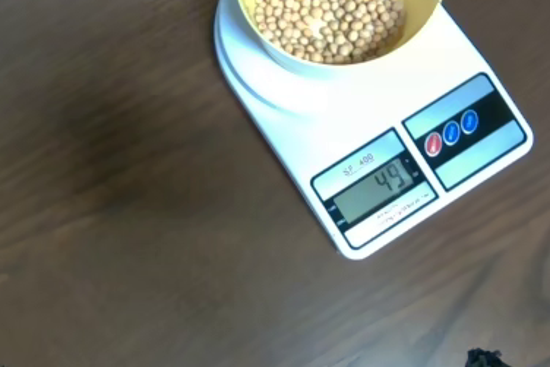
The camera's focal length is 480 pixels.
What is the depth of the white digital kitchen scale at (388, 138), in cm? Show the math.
Actual span ≈ 15.2 cm
Opposite edges: (266, 140), (451, 19)
Span in the image = √((451 - 266)² + (140 - 19)²) = 221 px
Depth = focal length · actual span / span in the image = 480 · 15.2 / 221 = 33.0 cm
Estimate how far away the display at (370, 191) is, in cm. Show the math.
Actual span ≈ 5.2 cm
Opposite edges: (341, 211), (406, 169)
Span in the image = √((406 - 341)² + (211 - 169)²) = 77 px
Depth = focal length · actual span / span in the image = 480 · 5.2 / 77 = 32.4 cm
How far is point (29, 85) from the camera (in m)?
0.354
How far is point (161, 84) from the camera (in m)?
0.350
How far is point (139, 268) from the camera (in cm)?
32.6
